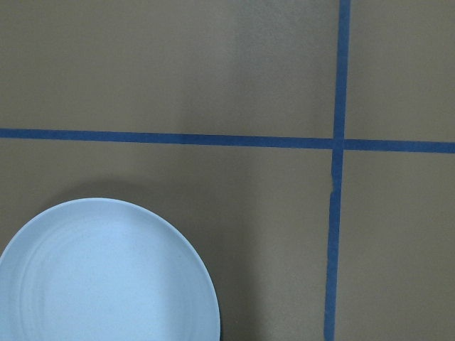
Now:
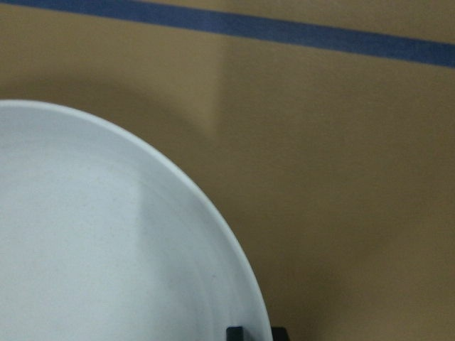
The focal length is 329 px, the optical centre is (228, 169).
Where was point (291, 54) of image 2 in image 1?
[195, 151]
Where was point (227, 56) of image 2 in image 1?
[165, 154]
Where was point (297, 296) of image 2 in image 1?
[211, 271]
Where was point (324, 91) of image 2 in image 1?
[212, 167]
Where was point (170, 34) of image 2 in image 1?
[137, 146]
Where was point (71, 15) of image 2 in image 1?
[89, 140]
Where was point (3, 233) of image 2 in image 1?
[59, 252]
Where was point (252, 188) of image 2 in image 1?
[183, 217]
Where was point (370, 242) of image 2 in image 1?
[243, 239]
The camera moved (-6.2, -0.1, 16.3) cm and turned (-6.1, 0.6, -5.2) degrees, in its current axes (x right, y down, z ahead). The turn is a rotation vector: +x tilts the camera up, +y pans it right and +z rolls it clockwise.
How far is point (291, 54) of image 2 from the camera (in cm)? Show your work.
Same point in image 1: (195, 151)
Lens distortion: small
Corrected for the turn = (195, 151) rotated by (6.1, -0.6, 5.2) degrees = (194, 112)
Parallax in x = 194 - 291 = -97 px
Pixels from centre = 194 - 228 = -34 px
Depth = (focal length * move right - pixels from centre * move ahead) / parallax = (329 * (-6.2) - (-34) * 16.3) / (-97) = (-2039.8 - (-554.2)) / (-97) = -1485.6 / (-97) = 15.3 cm
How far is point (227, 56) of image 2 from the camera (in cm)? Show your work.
Same point in image 1: (165, 154)
Lens distortion: small
Corrected for the turn = (165, 154) rotated by (6.1, -0.6, 5.2) degrees = (164, 113)
Parallax in x = 164 - 227 = -63 px
Pixels from centre = 164 - 228 = -64 px
Depth = (focal length * move right - pixels from centre * move ahead) / parallax = (329 * (-6.2) - (-64) * 16.3) / (-63) = (-2039.8 - (-1043.2)) / (-63) = -996.6 / (-63) = 15.8 cm
